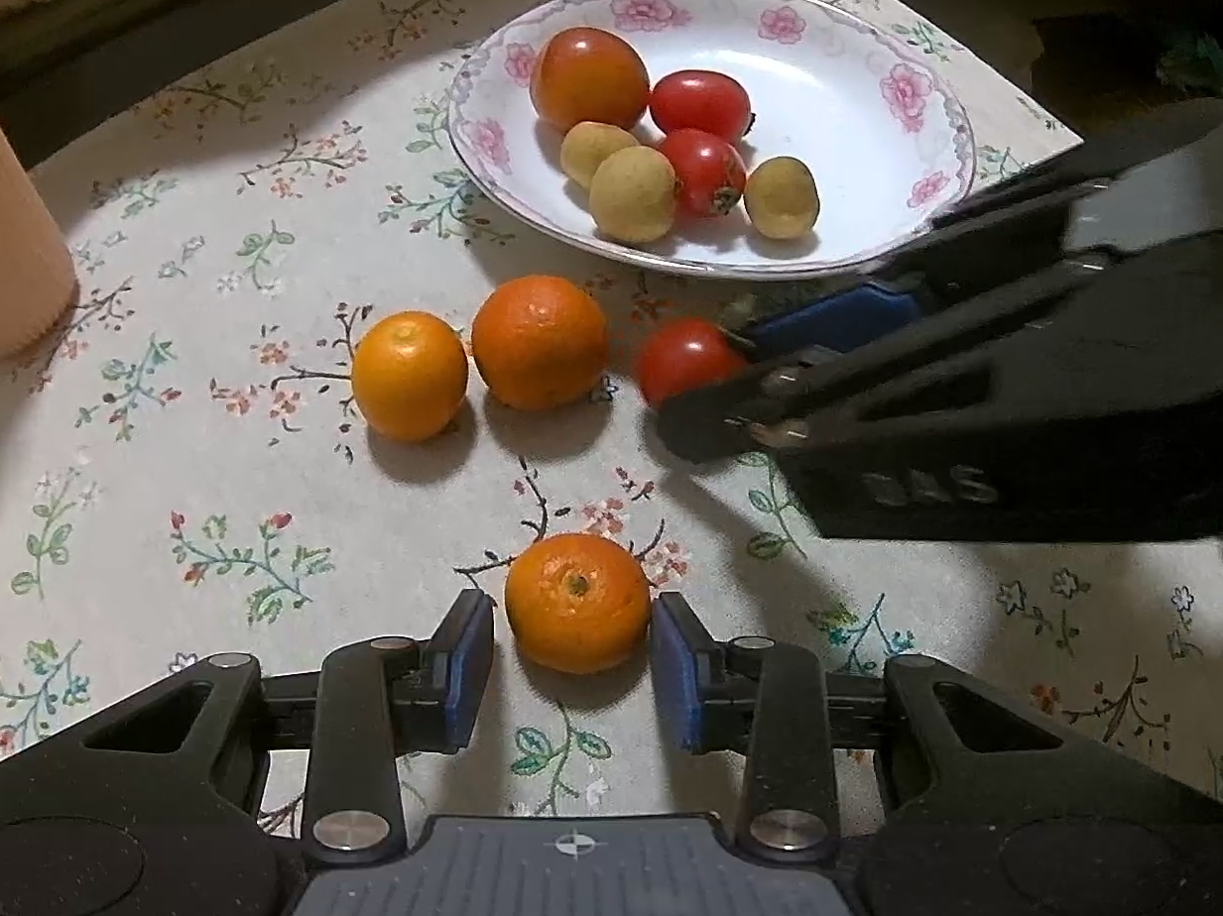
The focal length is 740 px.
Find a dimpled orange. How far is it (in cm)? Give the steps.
Position in the image: (577, 601)
Opposite edges: (577, 532), (577, 675)
Size in the image = 675 - 532 = 143 px
Actual size ~ 3.1 cm
Depth = focal length * actual size / size in the image = 740 * 3.1 / 143 = 16.0 cm
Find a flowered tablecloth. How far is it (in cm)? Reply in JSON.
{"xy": [81, 524], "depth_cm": 19.0}
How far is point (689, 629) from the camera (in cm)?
13.0
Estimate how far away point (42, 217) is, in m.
0.217
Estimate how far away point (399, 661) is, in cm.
11.2
